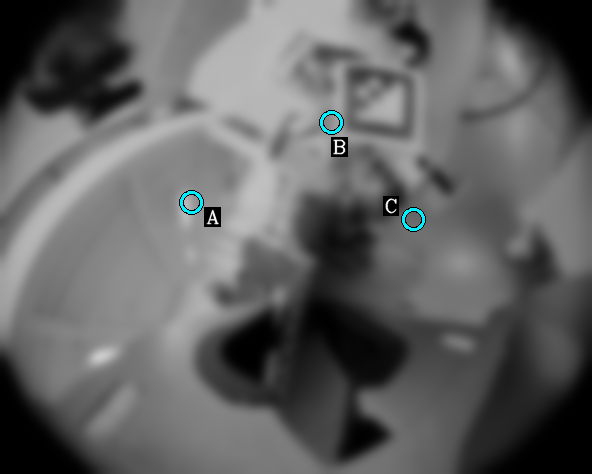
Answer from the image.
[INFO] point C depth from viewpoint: 0.74 metres
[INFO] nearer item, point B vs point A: point B
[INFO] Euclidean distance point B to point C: 0.89 metres
